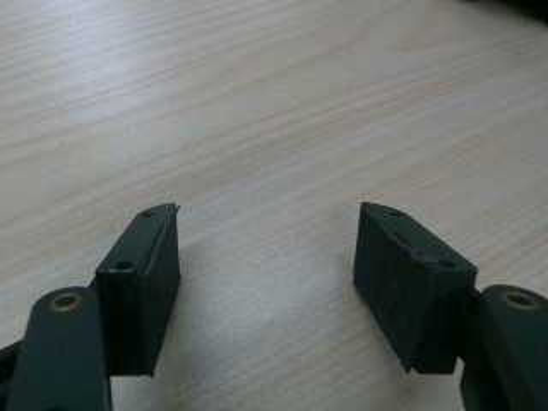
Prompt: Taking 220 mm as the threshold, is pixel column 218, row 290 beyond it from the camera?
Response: No.

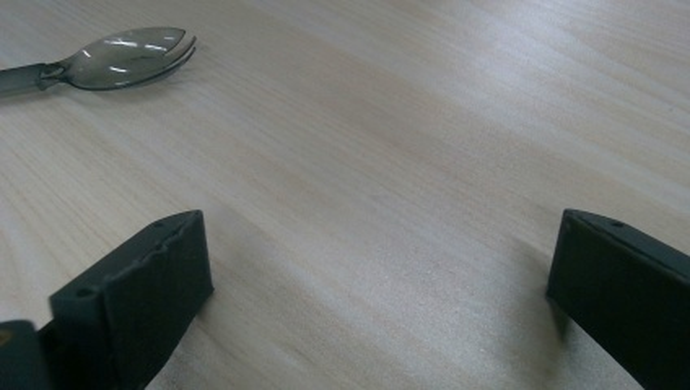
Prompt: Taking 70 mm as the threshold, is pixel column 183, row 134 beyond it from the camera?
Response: Yes.

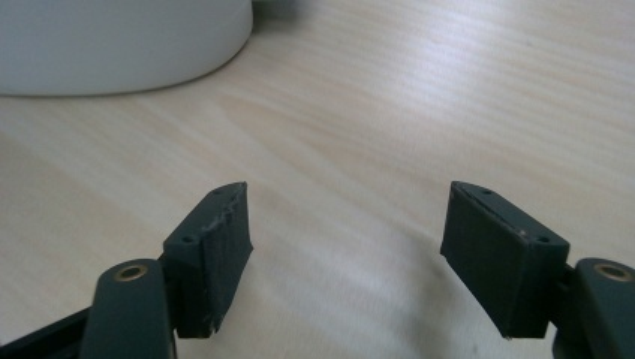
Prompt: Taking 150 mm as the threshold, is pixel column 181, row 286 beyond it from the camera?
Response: No.

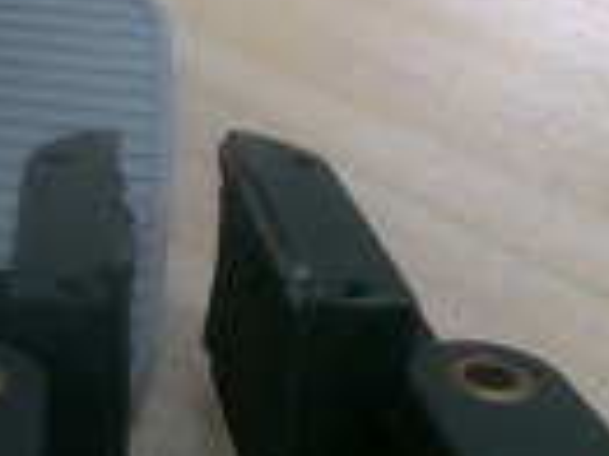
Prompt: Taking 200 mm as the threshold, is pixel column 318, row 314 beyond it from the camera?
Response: No.

